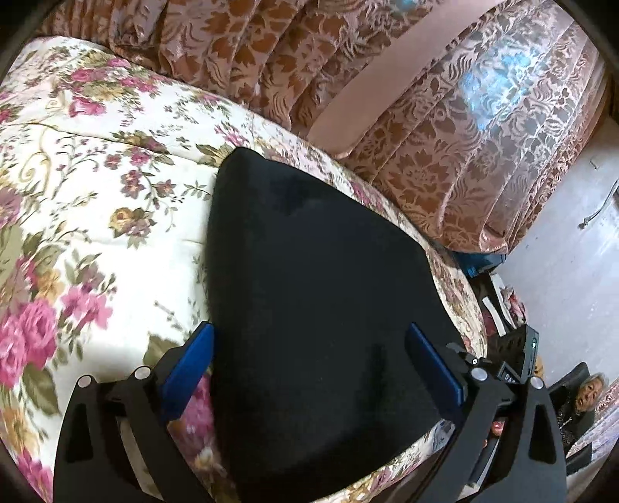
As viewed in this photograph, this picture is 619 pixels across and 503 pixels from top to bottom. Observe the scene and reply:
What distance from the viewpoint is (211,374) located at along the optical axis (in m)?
0.11

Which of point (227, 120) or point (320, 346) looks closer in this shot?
point (320, 346)

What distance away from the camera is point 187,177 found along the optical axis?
0.18 meters

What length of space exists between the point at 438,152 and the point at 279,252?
2.003 ft

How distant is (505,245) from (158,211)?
1.12m

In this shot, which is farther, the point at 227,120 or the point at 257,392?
the point at 227,120

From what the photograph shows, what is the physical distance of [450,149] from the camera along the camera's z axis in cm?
50.8

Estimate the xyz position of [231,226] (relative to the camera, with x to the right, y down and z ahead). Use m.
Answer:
(-0.047, -0.020, 0.139)

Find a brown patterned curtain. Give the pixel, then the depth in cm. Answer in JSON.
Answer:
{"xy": [445, 147], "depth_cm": 51.3}

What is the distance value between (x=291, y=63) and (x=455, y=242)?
0.73m

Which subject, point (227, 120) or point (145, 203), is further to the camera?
point (227, 120)

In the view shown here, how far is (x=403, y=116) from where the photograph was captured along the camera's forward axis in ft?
1.53

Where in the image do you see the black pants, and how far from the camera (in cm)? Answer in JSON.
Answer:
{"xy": [317, 302], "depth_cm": 13.7}

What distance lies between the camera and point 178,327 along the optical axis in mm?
112

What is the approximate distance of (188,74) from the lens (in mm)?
309

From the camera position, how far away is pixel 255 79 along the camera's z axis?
0.37 m

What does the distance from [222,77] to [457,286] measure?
3.059 ft

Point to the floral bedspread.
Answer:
(89, 201)

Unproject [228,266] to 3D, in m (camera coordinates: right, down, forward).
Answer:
(-0.044, 0.003, 0.125)

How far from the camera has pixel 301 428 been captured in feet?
0.30
